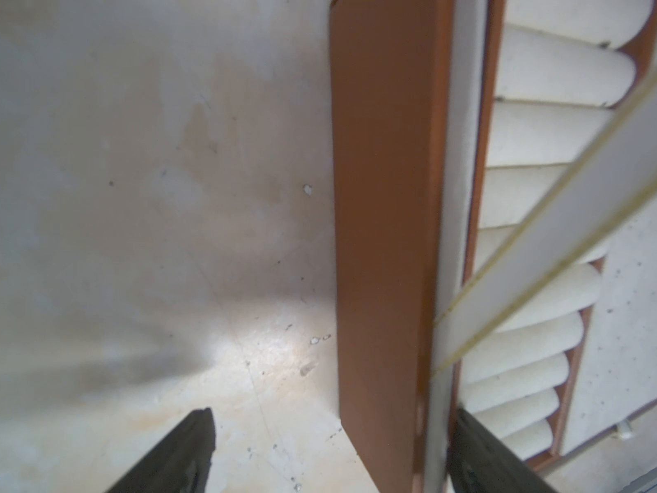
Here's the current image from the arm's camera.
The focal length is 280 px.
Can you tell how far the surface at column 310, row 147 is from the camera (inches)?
4.2
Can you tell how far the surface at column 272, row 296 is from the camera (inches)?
4.4
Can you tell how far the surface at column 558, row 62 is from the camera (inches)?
3.0
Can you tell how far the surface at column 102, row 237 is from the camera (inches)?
3.3
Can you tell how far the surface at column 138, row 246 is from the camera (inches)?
3.5
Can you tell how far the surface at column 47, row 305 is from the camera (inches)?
3.2
